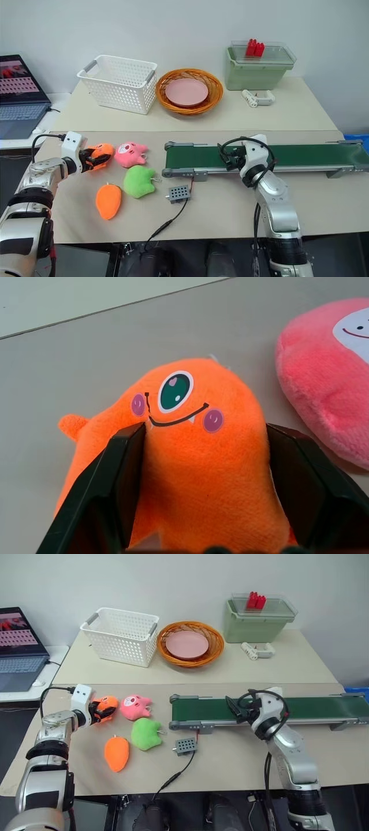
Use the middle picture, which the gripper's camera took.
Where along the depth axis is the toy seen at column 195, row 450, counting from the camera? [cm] That's 8.4 centimeters.
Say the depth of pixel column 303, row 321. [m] Estimated at 0.123 meters.
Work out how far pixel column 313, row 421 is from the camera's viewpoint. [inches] 4.1 inches from the camera.
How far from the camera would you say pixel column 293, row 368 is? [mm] It's roughly 110 millimeters from the lens.
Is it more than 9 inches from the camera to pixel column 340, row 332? no
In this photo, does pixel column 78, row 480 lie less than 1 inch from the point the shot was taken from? no
